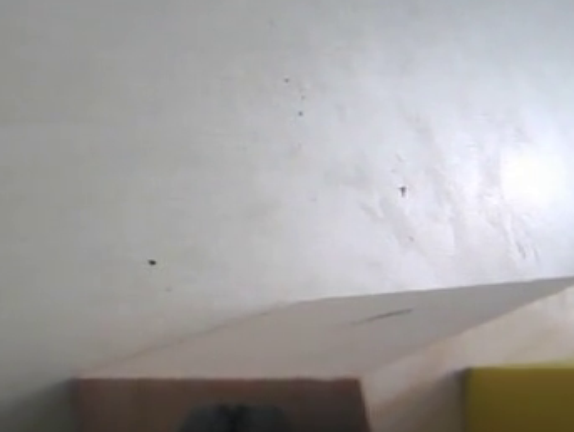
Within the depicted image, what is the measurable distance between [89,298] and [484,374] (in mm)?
90

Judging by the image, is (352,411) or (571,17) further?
(571,17)

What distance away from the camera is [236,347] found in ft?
0.524

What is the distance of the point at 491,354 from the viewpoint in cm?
12.8

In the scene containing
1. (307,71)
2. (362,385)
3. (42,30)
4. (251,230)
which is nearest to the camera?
(362,385)

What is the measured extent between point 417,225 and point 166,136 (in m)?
0.102

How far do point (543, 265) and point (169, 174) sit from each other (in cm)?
18.0

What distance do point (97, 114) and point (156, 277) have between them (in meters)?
0.039

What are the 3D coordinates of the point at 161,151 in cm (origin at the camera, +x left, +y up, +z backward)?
(3.0, 1.5, -19.5)

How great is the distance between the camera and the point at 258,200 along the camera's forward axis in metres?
0.217

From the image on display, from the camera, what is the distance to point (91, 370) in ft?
0.562

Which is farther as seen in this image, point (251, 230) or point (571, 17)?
point (571, 17)

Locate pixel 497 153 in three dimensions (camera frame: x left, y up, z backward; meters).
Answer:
(-0.077, 0.023, -0.309)

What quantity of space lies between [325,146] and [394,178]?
3.2 cm

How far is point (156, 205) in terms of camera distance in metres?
0.192

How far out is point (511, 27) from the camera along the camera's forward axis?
32.9 centimetres

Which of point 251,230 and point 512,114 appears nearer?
point 251,230

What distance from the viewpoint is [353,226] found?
0.799ft

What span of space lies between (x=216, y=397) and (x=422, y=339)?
0.033 metres

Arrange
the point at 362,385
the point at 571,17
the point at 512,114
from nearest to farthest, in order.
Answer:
the point at 362,385, the point at 512,114, the point at 571,17

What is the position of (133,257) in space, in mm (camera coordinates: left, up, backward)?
(35, -9, -185)

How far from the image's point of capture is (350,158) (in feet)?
0.809

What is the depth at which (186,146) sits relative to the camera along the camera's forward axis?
20.1 cm
